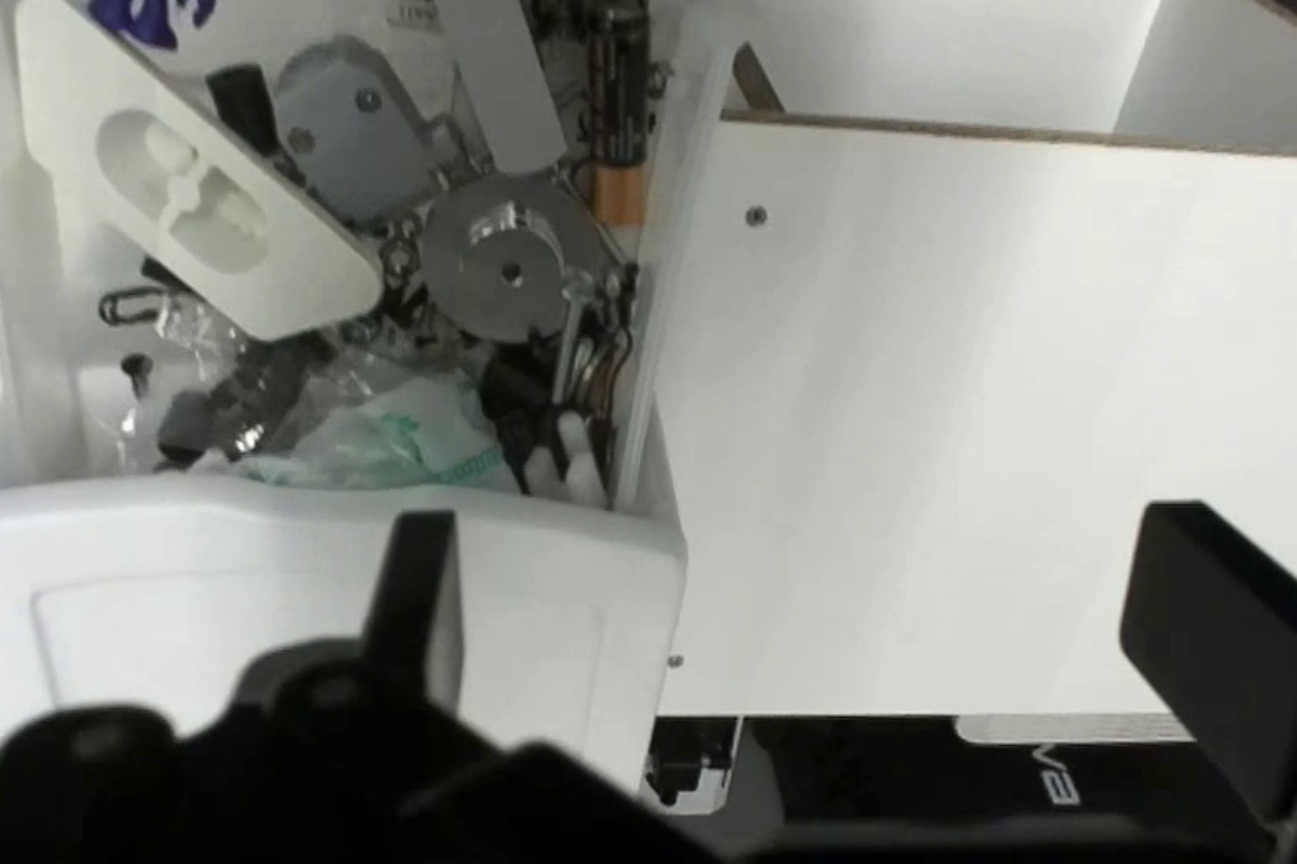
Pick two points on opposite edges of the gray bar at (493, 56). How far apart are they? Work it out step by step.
True size ≈ 1.8 cm
Edges: (456, 69), (534, 43)
Apparent size = √((534 - 456)² + (69 - 43)²) = 82 px
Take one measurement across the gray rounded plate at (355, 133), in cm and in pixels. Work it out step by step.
True size ≈ 3.1 cm
Edges: (298, 176), (407, 92)
Apparent size = √((407 - 298)² + (176 - 92)²) = 138 px
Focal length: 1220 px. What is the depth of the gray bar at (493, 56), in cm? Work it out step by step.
Depth = focal length · true size / apparent size = 1220 · 1.8 / 82 = 26.8 cm
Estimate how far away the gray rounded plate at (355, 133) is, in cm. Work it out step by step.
Depth = focal length · true size / apparent size = 1220 · 3.1 / 138 = 27.4 cm
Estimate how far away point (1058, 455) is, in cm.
50.8
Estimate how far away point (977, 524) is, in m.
0.528
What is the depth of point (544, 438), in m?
0.317
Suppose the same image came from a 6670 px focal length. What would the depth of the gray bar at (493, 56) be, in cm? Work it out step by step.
Depth = focal length · true size / apparent size = 6670 · 1.8 / 82 = 146.4 cm
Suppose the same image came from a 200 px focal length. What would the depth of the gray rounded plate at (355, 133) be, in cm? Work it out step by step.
Depth = focal length · true size / apparent size = 200 · 3.1 / 138 = 4.5 cm
